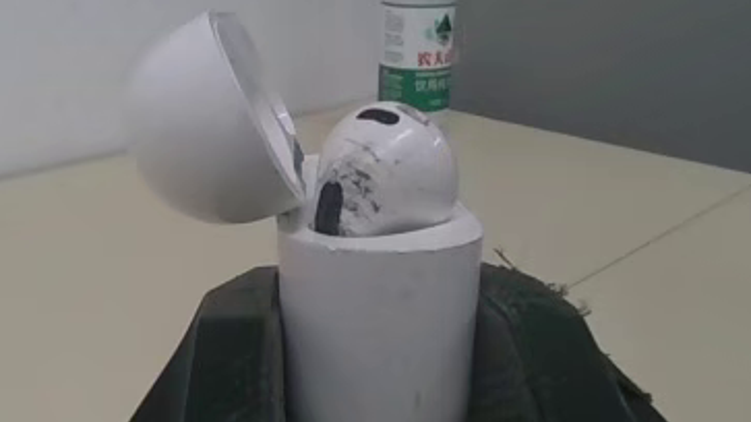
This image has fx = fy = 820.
* **the lid at column 212, row 141 est. width:** 0.6 inches
